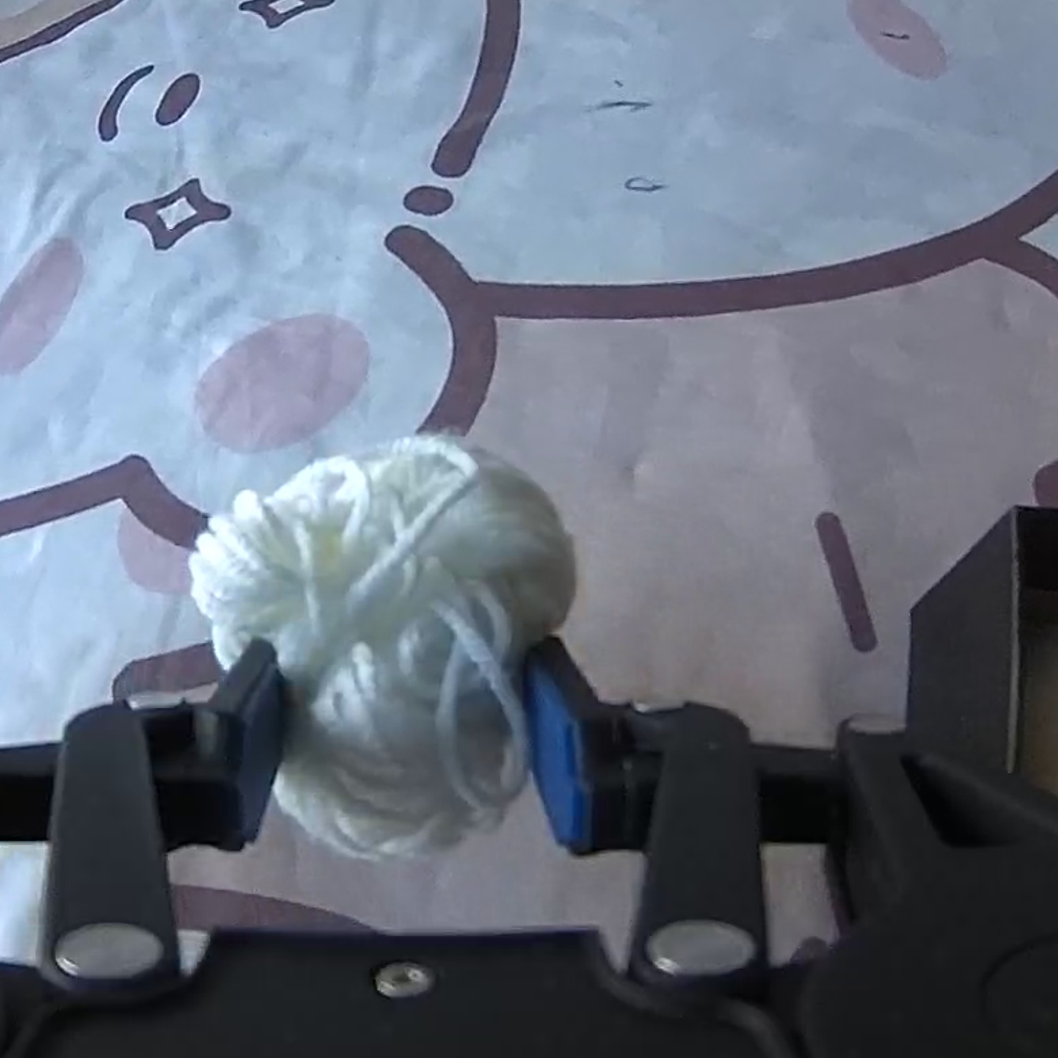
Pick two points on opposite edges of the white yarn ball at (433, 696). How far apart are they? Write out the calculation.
True size: about 5.5 cm
Opposite edges: (335, 458), (487, 826)
Size in pixels = sqrt((487 - 335)^2 + (826 - 458)^2) = 398 px
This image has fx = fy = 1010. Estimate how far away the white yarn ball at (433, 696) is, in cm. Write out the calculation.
Distance from the camera = focal length * true size / size in pixels = 1010 * 5.5 / 398 = 14.0 cm
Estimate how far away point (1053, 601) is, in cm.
19.2
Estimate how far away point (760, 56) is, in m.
0.309
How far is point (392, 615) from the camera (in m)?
0.126
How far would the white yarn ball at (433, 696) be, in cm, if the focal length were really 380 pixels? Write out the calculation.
Distance from the camera = focal length * true size / size in pixels = 380 * 5.5 / 398 = 5.3 cm
